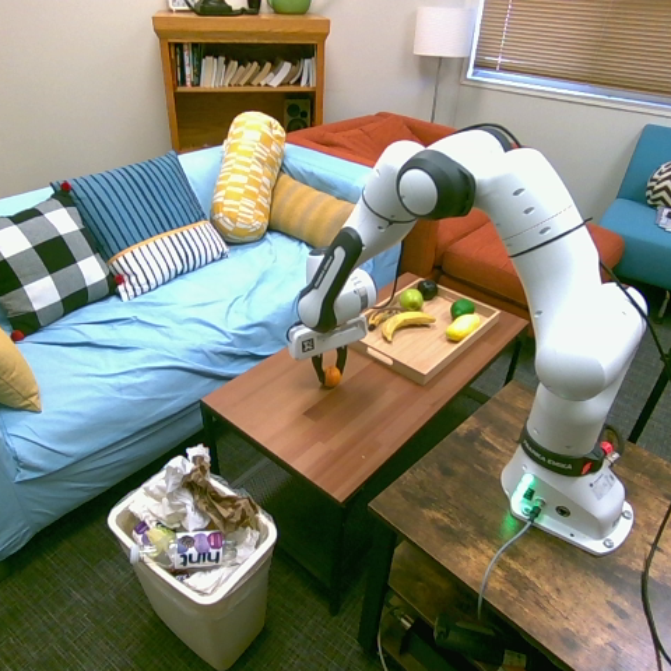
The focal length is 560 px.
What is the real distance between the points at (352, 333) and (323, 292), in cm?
27.5
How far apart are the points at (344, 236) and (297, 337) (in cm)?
33.2
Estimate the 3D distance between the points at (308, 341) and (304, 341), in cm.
1.1
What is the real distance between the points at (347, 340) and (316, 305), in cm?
25.7
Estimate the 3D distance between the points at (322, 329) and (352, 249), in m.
0.195
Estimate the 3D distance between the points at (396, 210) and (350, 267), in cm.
13.5
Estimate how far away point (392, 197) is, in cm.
94.2
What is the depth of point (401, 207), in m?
0.949
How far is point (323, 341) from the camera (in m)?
1.305
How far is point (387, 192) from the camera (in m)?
0.942
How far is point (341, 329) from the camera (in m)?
1.316
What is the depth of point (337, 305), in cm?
109.6
